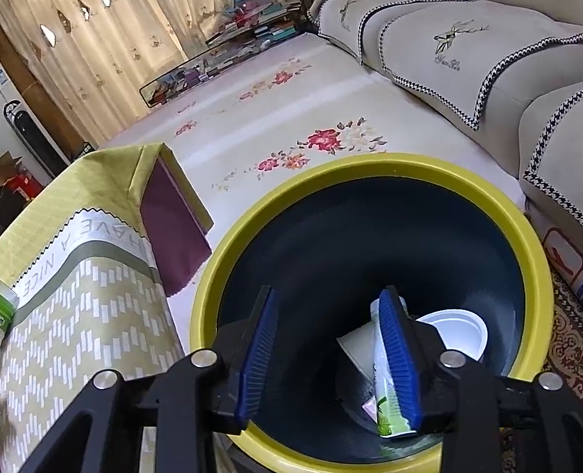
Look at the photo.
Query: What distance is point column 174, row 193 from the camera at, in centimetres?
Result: 50.4 centimetres
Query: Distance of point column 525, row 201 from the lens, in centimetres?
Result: 66.3 centimetres
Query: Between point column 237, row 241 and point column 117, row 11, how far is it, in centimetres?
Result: 272.0 centimetres
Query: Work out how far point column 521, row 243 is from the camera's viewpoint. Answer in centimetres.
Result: 16.3 centimetres
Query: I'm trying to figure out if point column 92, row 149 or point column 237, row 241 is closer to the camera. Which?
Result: Point column 237, row 241
